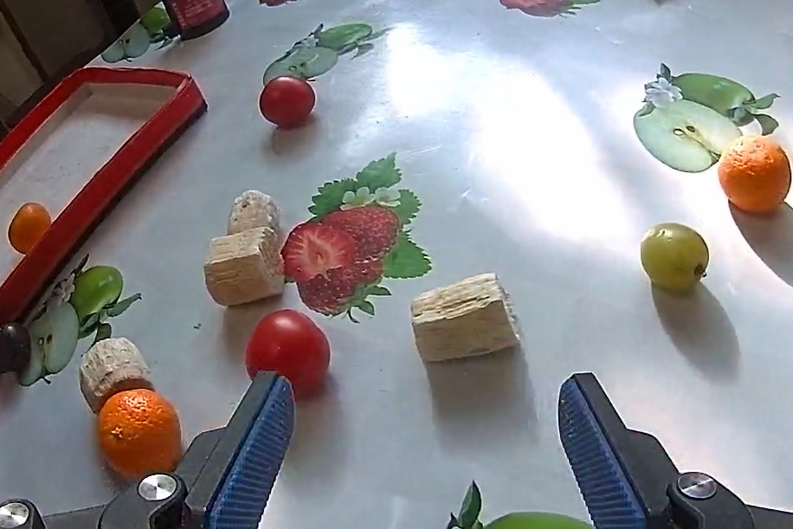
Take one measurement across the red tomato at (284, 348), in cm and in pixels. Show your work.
Physical span ≈ 3.2 cm
Endpoints: (252, 333), (328, 369)
Apparent span = √((328 − 252)² + (369 − 333)²) = 84 px
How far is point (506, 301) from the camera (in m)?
0.191
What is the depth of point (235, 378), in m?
0.211
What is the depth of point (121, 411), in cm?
17.3
